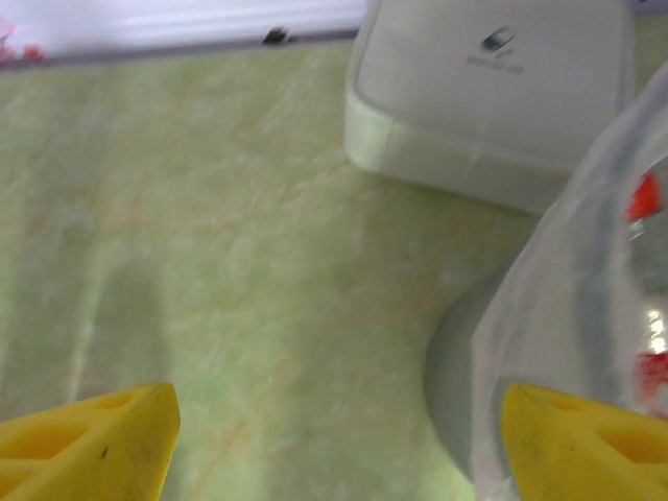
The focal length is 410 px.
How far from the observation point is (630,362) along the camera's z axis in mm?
107

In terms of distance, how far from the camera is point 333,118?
46.2cm

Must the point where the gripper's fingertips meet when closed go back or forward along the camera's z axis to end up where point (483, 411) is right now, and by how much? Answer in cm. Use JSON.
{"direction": "forward", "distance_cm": 8.2}

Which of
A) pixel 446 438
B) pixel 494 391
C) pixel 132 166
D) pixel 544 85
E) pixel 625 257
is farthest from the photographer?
pixel 132 166

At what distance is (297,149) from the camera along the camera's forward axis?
44.8cm

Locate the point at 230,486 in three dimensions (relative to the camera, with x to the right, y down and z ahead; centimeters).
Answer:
(-8.7, 19.9, 34.1)

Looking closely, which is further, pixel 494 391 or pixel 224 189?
pixel 224 189

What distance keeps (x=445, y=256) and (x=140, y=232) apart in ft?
1.010

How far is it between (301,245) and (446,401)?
19.5 centimetres

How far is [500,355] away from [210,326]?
11.27 inches

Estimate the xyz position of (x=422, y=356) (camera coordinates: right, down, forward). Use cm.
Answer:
(8.2, 9.9, 38.2)

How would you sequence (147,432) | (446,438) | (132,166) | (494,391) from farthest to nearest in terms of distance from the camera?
(132,166)
(446,438)
(494,391)
(147,432)

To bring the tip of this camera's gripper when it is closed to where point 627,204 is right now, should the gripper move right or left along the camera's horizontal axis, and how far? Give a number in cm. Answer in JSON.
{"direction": "right", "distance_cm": 8.6}

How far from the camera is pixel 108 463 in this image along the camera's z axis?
0.222 ft

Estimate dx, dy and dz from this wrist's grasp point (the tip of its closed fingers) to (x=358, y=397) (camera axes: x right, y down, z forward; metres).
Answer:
(0.021, 0.102, 0.273)

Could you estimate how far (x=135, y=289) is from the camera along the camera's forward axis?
392 mm

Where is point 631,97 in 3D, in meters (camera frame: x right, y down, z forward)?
(0.277, -0.142, 0.377)

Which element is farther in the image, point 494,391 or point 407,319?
point 407,319

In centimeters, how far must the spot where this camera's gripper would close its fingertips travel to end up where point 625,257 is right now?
8.8

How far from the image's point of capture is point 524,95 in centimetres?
37.1

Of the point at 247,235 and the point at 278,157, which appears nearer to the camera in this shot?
the point at 247,235

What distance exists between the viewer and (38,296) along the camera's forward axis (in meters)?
0.385

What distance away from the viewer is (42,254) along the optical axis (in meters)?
0.399

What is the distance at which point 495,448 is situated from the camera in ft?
0.554

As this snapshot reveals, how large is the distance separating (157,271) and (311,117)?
0.768ft

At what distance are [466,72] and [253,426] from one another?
0.372m

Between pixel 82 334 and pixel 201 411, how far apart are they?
13.4 cm
